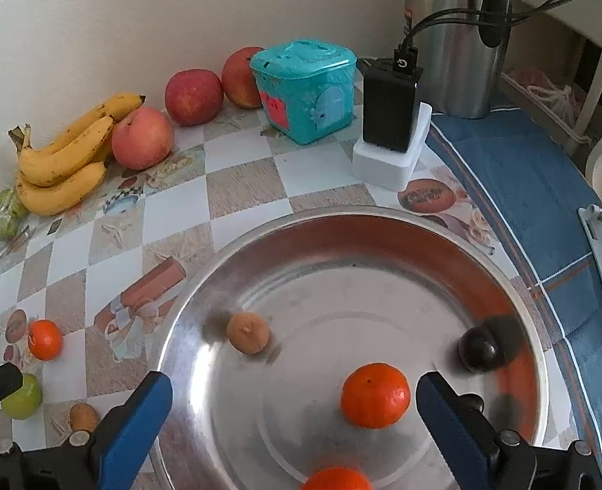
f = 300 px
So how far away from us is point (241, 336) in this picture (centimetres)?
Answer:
About 16.9 centimetres from the camera.
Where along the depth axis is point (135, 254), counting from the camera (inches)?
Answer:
Somewhere near 9.3 inches.
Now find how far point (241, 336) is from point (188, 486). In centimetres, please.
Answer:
Looks like 9.6 centimetres.
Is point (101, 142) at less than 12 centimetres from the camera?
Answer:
No.
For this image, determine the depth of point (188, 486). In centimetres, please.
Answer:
Looks like 11.7 centimetres.
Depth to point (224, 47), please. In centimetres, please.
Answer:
It's about 34.6 centimetres away.
